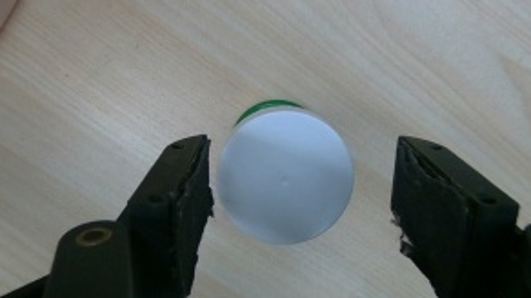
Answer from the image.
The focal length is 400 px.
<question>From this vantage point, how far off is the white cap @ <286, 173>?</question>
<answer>~11.3 centimeters</answer>
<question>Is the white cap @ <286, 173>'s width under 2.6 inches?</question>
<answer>yes</answer>
